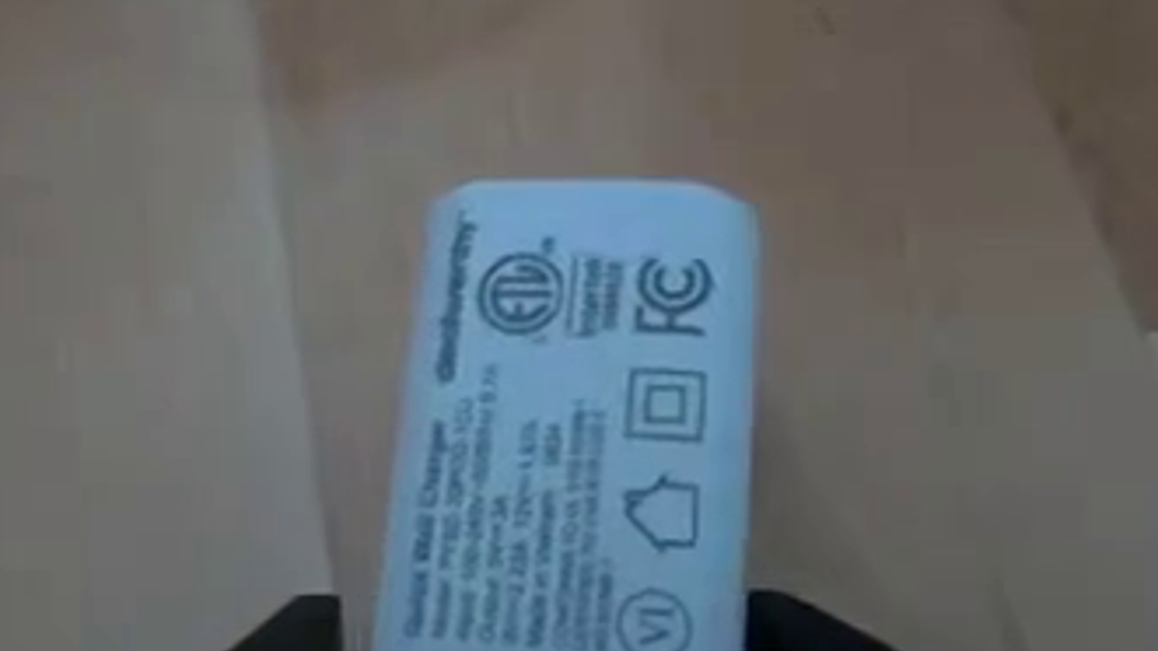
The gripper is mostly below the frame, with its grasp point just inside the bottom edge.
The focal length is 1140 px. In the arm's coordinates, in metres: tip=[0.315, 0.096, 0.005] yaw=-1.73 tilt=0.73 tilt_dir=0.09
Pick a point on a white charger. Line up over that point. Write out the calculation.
White charger: at (565, 477)
Going straight down, the gripper lands at: (538, 639)
Offset right in the picture ≈ 0.006 m
Offset up in the picture ≈ 0.005 m
Picture right, in the arm's axes = (cos(yaw), sin(yaw)) = (cos(-1.73), sin(-1.73)) = (-0.159, -0.987)
Picture up, in the arm's axes = (-sin(yaw), cos(yaw)) = (0.987, -0.159)
Move = offset right × picture right + offset up × picture up = 0.006 × (-0.159, -0.987) + 0.005 × (0.987, -0.159) = (0.004, -0.007) m
New position = tip + move = (0.315, 0.096) + (0.004, -0.007) = (0.319, 0.089) m
Distance to move = √(0.004² + (-0.007)²) = 0.008 m
Lined up already (within 0.02 m)? 0.008 < 0.02, so yes
